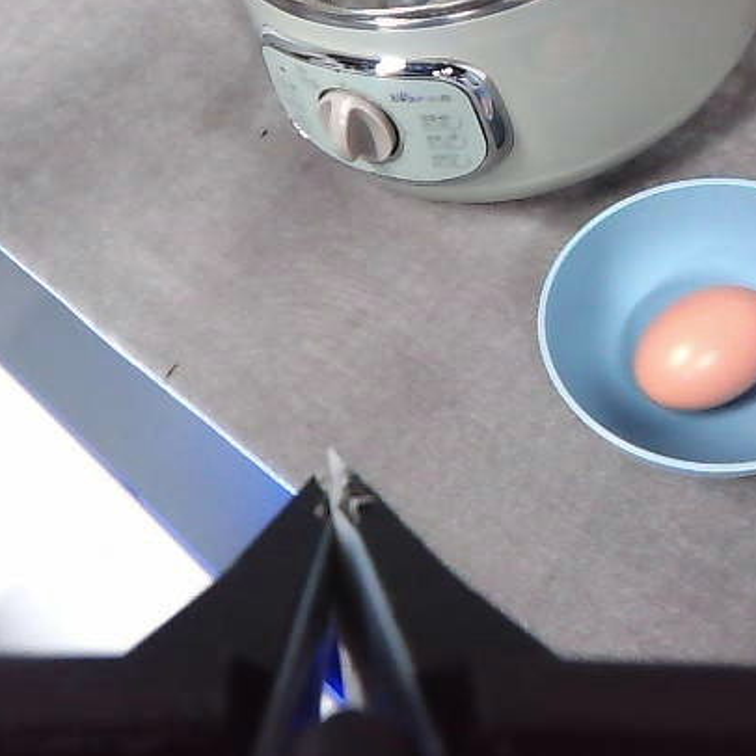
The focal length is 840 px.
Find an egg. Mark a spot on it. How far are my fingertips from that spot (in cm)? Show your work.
Where the fingertips would meet: at (336, 494), depth ≈ 13.4 cm
Egg: at (708, 349), depth ≈ 32.2 cm
Ahead = object depth − fingertip depth = 32.2 − 13.4 = 18.8 cm
Right of the fingertips ≈ 14.2 cm
Down from the fingertips ≈ -2.0 cm
Straight-line distance = √(ahead² + right² + down²) = √(18.8² + 14.2² + (-2.0)²) = 23.6 cm
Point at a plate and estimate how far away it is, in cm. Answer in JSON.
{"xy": [602, 393], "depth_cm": 34.1}
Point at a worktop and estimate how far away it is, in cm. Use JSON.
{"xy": [101, 189], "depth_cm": 53.3}
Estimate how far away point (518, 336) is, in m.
0.392
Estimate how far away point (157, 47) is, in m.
0.578
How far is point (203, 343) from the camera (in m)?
0.451
